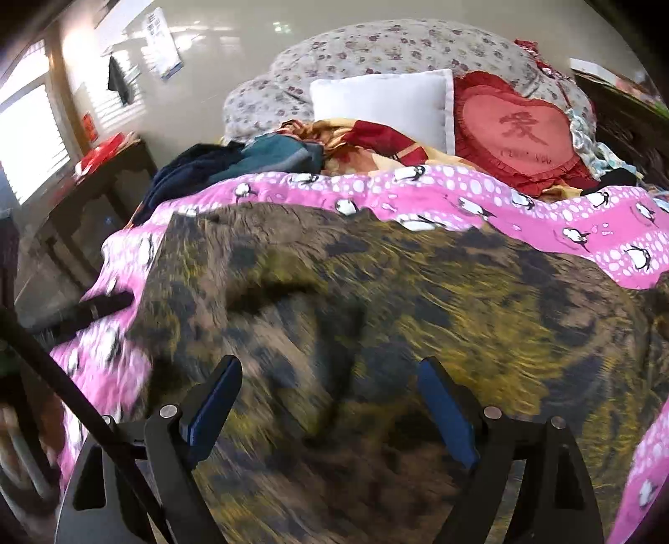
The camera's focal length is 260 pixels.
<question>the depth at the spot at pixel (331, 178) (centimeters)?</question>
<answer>Its depth is about 40.3 cm.</answer>
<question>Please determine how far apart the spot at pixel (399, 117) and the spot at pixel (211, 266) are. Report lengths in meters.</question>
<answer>Around 0.562 m, point to point.</answer>
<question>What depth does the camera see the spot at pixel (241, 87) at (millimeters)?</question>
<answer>Approximately 679 mm.</answer>
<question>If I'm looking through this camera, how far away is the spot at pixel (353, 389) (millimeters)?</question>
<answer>Maybe 153 mm.</answer>
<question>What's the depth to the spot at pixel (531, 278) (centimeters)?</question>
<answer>Approximately 14.0 cm.</answer>
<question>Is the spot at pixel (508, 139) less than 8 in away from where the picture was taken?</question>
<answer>No</answer>
